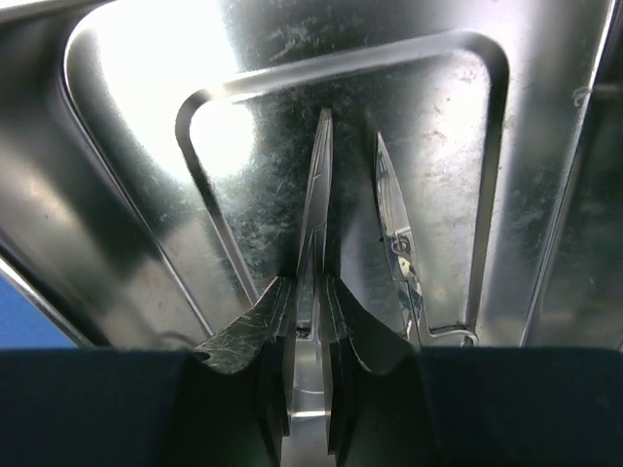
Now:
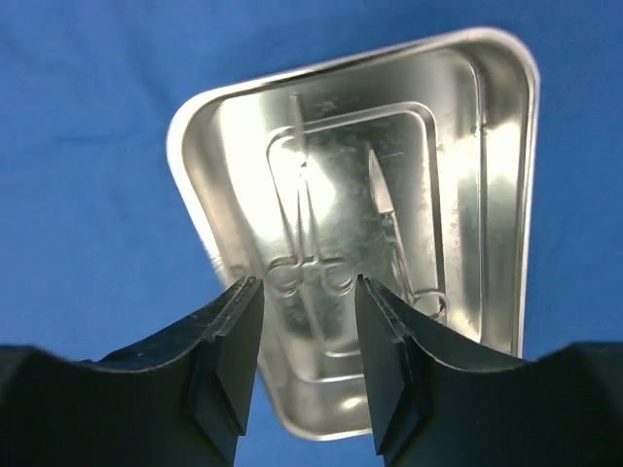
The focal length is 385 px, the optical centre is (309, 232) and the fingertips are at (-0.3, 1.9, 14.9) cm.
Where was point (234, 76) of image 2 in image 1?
out of view
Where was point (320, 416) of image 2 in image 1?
out of view
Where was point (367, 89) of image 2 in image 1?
[384, 6]
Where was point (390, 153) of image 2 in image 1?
[416, 134]
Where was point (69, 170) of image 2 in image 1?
out of view
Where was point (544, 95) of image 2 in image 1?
out of view
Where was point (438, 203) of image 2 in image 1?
[488, 219]
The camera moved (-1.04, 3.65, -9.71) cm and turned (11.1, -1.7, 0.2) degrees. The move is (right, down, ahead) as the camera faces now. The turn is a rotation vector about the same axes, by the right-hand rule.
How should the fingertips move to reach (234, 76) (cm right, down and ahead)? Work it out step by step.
In image 1: out of view, so can't triangulate
Estimated depth: about 19.2 cm
Right of the camera = (x - centre x) * depth / focal length = (234 - 309) * 19.2 / 385 = -3.7 cm
Down from the camera = (y - centre y) * depth / focal length = (76 - 232) * 19.2 / 385 = -7.8 cm
From the fingertips = (right, down, depth) - fingertips = (-3.7, -7.8, 19.2) - (-0.3, 1.9, 14.9) = (-3.4, -9.7, 4.3) cm
Is that point where the fingertips would close? no
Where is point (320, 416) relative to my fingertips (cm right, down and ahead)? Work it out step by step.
In image 1: out of view, so can't triangulate
Estimated depth: about 26.7 cm
Right of the camera = (x - centre x) * depth / focal length = (320 - 309) * 26.7 / 385 = 0.8 cm
Down from the camera = (y - centre y) * depth / focal length = (416 - 232) * 26.7 / 385 = 12.8 cm
From the fingertips = (right, down, depth) - fingertips = (0.8, 12.8, 26.7) - (-0.3, 1.9, 14.9) = (1.1, 10.9, 11.8) cm
Is that point where the fingertips would close? no
